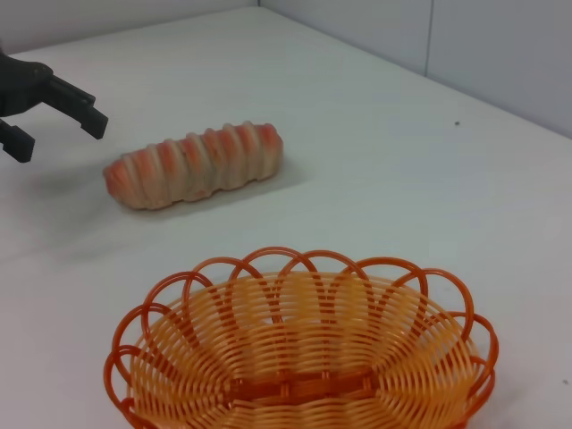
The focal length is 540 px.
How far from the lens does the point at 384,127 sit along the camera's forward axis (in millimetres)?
527

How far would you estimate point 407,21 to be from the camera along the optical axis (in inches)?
24.87

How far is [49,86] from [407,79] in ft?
1.27

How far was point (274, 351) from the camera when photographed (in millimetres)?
282

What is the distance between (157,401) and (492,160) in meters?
0.34

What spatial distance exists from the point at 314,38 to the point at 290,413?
0.62m

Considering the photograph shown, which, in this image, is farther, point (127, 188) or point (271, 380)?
point (127, 188)

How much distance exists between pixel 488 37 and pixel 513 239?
25.6cm

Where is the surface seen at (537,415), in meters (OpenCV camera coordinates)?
(0.118, 0.096, 0.262)

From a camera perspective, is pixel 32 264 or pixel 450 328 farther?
pixel 32 264

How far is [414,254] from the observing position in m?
0.36

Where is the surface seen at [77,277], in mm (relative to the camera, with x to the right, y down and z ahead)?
(-145, 42, 368)

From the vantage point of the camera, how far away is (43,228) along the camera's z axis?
0.42 m

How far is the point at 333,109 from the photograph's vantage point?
0.57m

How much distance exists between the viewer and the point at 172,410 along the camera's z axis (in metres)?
0.26

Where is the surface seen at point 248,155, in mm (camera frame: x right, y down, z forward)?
(-35, -48, 436)

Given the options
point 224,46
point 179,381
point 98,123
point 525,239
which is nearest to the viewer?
point 179,381

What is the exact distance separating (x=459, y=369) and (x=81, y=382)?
0.20 metres

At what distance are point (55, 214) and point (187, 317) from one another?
7.99 inches

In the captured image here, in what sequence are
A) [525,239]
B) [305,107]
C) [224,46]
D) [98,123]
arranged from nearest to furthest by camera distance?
[525,239], [98,123], [305,107], [224,46]

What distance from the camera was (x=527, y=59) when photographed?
50.6 cm

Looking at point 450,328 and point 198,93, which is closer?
point 450,328

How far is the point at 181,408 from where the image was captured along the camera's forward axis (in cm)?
26.4
